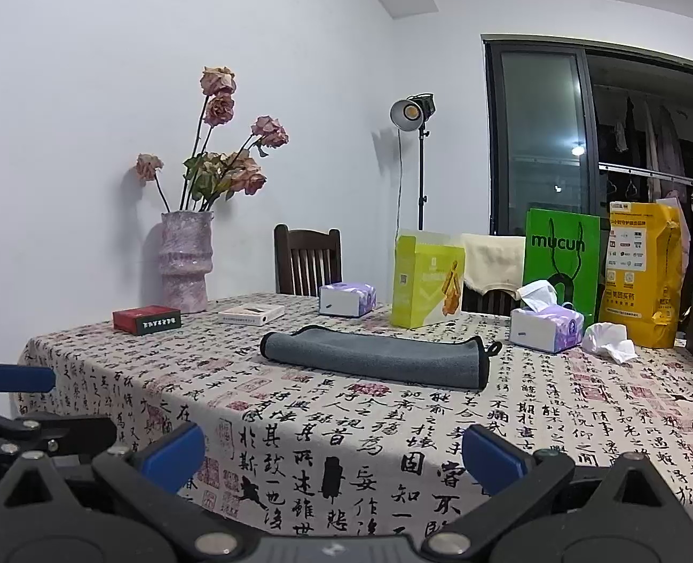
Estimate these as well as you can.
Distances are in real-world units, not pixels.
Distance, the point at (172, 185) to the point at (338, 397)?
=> 78.9 centimeters
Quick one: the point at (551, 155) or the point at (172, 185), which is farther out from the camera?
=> the point at (551, 155)
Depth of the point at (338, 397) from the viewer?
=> 40.0 centimeters
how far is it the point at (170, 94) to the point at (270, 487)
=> 97.2 centimeters
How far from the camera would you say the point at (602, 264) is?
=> 78.1 centimeters
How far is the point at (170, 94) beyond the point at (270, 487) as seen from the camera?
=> 56.0 centimeters
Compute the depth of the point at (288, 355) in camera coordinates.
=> 50.3 centimeters
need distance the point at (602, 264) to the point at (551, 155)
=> 165.0 centimeters
